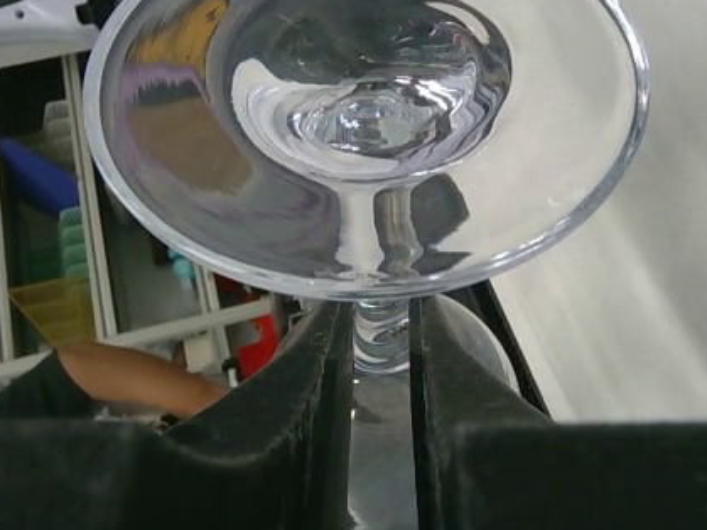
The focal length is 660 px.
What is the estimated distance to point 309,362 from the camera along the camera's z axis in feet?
0.336

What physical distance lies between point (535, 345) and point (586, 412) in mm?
36

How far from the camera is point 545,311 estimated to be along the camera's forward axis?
24.8cm

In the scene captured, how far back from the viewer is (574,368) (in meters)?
0.237

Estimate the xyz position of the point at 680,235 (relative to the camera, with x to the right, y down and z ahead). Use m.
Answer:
(0.085, -0.007, 0.165)

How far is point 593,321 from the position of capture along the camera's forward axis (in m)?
0.217

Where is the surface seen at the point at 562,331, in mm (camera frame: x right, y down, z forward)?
(76, 24, 238)

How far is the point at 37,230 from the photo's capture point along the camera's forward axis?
207.8 centimetres

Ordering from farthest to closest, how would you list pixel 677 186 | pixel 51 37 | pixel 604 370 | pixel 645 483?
pixel 51 37
pixel 604 370
pixel 677 186
pixel 645 483

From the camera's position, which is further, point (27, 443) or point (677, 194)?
point (677, 194)

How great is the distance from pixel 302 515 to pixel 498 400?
0.028 metres

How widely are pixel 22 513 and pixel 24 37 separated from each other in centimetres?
48.2

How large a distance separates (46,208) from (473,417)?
2241 millimetres

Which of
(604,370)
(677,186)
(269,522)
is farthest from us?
(604,370)

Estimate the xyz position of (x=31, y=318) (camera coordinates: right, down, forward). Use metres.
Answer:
(-0.901, 0.145, 1.951)

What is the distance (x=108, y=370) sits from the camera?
1.106 metres

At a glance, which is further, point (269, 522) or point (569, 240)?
point (569, 240)

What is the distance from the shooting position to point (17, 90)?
2.201 metres

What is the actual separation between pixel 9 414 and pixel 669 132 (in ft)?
3.726

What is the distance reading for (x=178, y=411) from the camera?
1098 millimetres

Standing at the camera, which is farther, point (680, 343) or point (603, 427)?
point (680, 343)

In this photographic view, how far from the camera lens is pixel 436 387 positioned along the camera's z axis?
0.296 feet

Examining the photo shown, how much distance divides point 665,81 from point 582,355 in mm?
106
